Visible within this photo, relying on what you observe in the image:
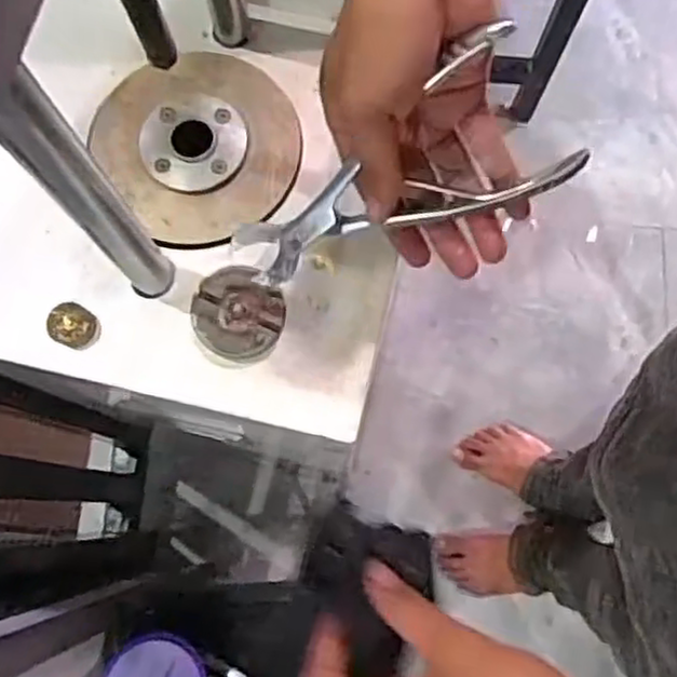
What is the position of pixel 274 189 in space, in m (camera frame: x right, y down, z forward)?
(-0.040, -0.094, 0.477)

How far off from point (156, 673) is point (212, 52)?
55.0cm

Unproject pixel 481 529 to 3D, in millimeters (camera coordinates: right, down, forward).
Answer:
(223, 298, 1212)

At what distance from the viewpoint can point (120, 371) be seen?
0.45 m

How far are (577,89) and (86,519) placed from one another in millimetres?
1117

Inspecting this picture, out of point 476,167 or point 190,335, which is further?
point 190,335

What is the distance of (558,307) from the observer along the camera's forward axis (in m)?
1.29

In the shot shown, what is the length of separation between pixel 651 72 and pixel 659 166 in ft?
0.85

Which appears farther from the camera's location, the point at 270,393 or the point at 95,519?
the point at 95,519

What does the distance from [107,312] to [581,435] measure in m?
0.94

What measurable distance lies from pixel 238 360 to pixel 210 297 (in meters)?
0.04

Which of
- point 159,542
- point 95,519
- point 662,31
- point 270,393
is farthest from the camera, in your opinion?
point 662,31

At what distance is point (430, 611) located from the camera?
0.35m

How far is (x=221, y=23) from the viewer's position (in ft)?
1.64

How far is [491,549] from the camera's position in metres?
1.20

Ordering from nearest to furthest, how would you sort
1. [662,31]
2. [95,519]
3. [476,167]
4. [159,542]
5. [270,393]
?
[476,167] < [270,393] < [95,519] < [159,542] < [662,31]

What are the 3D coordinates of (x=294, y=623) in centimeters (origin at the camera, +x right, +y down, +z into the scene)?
(-4.6, 29.4, 81.1)

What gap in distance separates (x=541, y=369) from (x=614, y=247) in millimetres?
258

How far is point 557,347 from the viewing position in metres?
1.27

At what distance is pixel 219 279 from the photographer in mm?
458

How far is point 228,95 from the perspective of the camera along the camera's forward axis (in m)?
0.49

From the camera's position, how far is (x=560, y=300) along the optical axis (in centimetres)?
129.2

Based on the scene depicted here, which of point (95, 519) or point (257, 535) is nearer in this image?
point (95, 519)
